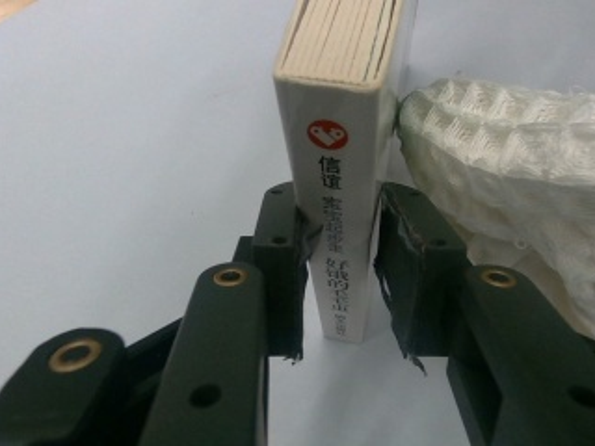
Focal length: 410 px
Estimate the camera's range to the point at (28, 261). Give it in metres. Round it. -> 0.20
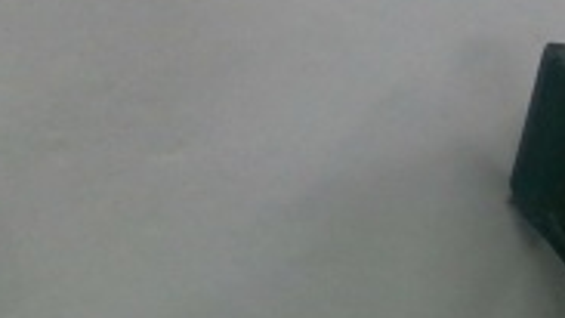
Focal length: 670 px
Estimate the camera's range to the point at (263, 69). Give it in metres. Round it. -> 0.11
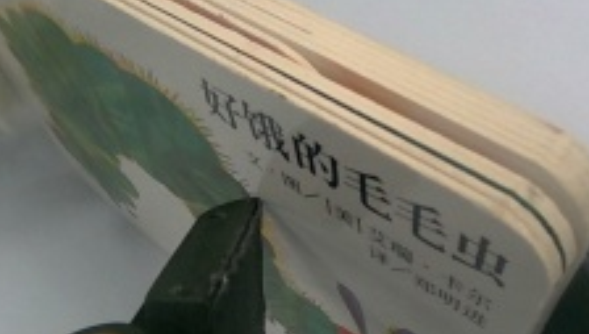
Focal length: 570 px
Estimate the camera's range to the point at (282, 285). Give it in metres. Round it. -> 0.14
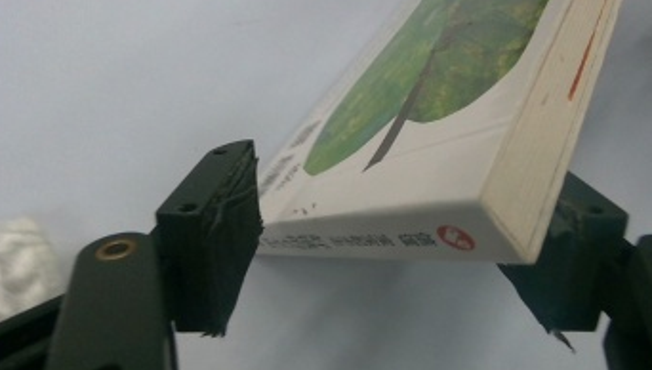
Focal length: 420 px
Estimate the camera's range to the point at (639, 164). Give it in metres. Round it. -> 0.20
